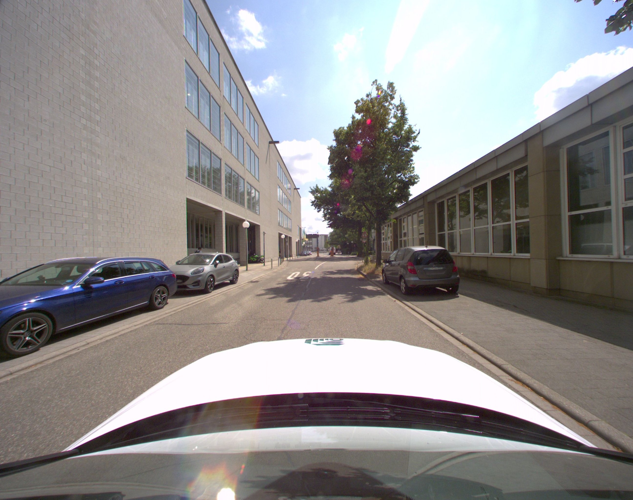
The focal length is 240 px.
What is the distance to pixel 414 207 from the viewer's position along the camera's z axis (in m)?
16.6

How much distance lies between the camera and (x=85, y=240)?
8.12 meters

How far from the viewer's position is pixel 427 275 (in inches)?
279

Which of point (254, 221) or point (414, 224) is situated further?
point (254, 221)

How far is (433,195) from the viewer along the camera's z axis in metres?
13.5

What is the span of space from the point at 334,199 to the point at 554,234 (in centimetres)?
1103

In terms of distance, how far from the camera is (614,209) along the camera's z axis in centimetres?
551

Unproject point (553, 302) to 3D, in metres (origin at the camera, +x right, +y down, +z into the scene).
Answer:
(5.92, 1.36, 6.03)

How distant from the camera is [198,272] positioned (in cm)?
859

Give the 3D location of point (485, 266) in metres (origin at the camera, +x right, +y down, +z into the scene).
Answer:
(6.85, 0.74, 9.85)

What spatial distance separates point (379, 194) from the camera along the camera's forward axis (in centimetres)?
1190

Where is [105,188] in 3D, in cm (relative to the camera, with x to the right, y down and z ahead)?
(-811, -224, 892)

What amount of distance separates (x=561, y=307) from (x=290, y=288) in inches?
322

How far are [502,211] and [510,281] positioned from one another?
2905 millimetres

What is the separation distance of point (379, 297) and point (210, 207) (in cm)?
1478

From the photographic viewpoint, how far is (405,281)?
7643 mm

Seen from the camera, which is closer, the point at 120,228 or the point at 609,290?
the point at 609,290

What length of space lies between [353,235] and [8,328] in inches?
2465

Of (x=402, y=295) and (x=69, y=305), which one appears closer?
(x=69, y=305)

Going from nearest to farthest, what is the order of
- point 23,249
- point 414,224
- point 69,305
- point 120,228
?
1. point 69,305
2. point 23,249
3. point 120,228
4. point 414,224

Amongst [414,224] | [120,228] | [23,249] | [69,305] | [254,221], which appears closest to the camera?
[69,305]

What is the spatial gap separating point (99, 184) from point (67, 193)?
1263 mm

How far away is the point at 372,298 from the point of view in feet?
24.7
